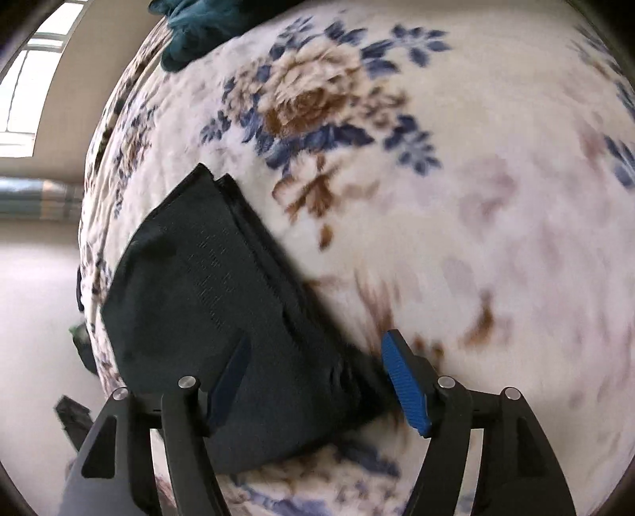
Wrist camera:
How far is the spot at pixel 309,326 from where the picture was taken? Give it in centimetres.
about 15.8 cm

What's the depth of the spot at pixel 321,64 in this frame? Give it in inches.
about 6.0 in

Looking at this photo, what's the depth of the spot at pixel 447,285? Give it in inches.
about 5.0 in

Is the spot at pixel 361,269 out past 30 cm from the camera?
nope

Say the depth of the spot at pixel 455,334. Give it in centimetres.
about 12.3 cm

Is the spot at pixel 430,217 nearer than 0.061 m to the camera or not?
nope

